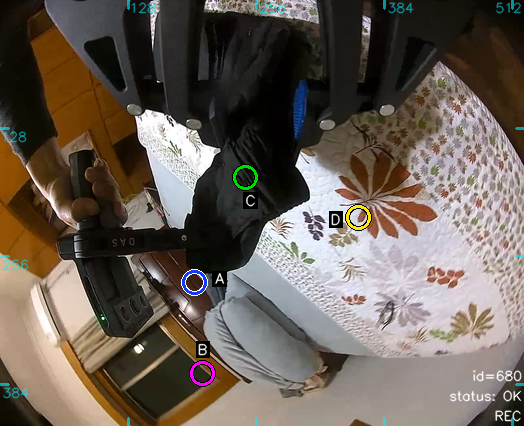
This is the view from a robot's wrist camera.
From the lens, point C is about one hundred thirteen millimetres away.
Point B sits one thousand five hundred twenty-seven millimetres from the camera.
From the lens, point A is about one thousand eight hundred eight millimetres away.
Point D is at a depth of three hundred forty-two millimetres.
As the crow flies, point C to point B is two thousand three hundred six millimetres.
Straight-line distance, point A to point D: one thousand eight hundred seventeen millimetres.
